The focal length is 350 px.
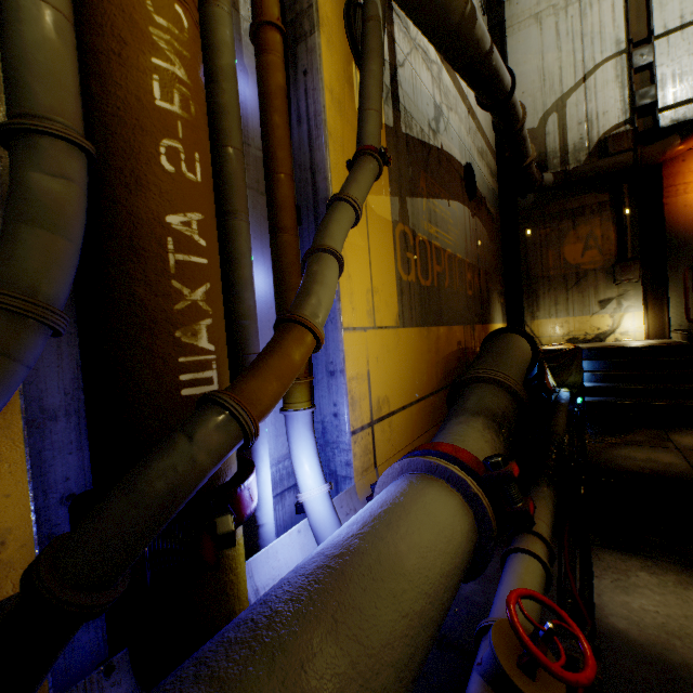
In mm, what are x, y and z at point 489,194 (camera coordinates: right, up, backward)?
(4137, 4387, -9992)

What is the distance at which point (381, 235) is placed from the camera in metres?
4.27

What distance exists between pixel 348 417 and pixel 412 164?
157 inches

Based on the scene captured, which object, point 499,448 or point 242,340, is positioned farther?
point 499,448

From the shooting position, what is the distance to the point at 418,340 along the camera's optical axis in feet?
16.6

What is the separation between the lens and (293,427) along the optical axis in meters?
2.98

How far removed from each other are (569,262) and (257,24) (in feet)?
34.5

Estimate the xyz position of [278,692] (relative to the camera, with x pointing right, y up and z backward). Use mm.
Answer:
(-222, -1133, -1135)

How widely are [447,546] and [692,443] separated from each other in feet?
17.1

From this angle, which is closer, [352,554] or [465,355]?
[352,554]

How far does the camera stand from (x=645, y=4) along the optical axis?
9.04m

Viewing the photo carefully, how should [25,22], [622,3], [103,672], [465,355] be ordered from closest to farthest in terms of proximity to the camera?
[25,22]
[103,672]
[465,355]
[622,3]

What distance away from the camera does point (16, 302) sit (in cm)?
124

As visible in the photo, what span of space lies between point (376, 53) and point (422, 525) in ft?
14.0

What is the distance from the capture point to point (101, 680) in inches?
64.5

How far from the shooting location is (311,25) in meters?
3.43

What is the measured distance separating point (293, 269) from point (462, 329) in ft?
16.1

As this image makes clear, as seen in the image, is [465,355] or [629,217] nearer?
[465,355]

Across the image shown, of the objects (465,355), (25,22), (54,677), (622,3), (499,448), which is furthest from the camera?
(622,3)

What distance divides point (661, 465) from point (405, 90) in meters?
6.15

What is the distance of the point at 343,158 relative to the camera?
3645 millimetres

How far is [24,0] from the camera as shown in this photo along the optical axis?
1.35m

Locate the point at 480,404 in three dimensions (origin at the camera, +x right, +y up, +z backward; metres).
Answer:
(1.50, -0.65, -3.88)
